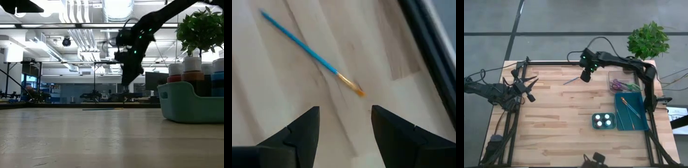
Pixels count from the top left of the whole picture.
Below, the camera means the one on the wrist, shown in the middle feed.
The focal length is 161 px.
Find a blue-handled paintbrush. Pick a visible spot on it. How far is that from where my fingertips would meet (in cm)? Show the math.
Where the fingertips would meet: pixel (349, 114), depth ≈ 10.9 cm
Blue-handled paintbrush: pixel (300, 44), depth ≈ 21.2 cm
Forward = object depth - fingertip depth = 21.2 - 10.9 = 10.3 cm
Right of the fingertips ≈ -5.5 cm
Down from the fingertips ≈ -7.5 cm
Total distance = √(forward² + right² + down²) = √(10.3² + (-5.5)² + (-7.5)²) = 13.9 cm
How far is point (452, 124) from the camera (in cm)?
20.1
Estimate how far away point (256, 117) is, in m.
0.20
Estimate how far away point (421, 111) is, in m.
0.20
